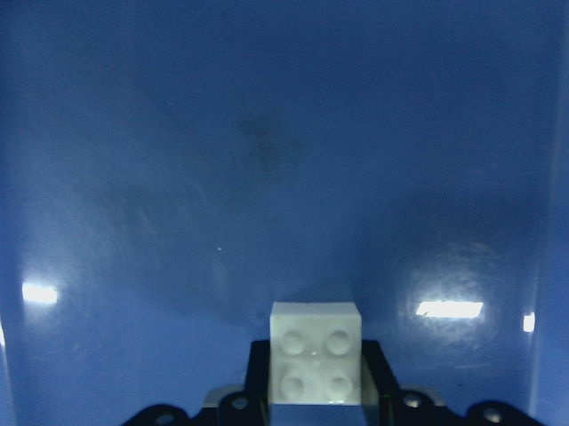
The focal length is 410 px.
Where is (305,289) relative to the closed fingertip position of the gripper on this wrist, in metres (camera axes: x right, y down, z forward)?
(-0.005, -0.027, 0.007)

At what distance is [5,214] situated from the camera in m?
0.166

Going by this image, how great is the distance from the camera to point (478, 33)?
14.7cm

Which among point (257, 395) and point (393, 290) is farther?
point (393, 290)

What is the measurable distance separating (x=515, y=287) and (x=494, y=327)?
0.059 feet

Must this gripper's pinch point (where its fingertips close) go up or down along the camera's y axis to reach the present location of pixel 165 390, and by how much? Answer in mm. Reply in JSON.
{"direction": "down", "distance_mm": 19}

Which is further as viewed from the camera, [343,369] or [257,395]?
[343,369]

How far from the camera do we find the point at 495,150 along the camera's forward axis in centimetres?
15.4

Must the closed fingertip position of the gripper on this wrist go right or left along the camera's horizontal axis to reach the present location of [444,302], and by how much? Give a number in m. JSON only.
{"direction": "right", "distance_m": 0.051}

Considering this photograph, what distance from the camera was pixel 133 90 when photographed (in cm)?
15.7

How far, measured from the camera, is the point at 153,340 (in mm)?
174

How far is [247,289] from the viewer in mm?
168

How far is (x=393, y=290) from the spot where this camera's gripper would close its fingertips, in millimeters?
41

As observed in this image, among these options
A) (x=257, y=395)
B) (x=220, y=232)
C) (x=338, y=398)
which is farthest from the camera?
(x=220, y=232)

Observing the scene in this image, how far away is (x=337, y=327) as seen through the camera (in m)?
0.145

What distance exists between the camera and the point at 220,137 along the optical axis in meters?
0.158

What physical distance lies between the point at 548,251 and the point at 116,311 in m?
0.175

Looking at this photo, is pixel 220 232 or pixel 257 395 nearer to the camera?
pixel 257 395

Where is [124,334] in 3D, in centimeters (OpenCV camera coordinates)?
(-6.9, 5.1, 17.4)

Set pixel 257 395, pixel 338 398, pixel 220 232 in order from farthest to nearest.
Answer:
pixel 220 232 > pixel 338 398 > pixel 257 395

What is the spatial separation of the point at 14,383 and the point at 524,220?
0.723ft

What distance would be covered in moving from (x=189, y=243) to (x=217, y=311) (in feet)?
0.101

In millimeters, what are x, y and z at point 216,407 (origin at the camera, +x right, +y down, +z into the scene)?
(-19, 52, 112)

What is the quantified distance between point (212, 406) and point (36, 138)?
0.123m

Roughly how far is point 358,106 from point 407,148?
2.4 cm

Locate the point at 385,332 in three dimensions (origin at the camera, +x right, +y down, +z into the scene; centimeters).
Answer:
(4.0, 4.8, 16.9)

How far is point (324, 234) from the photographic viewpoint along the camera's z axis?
0.162 meters
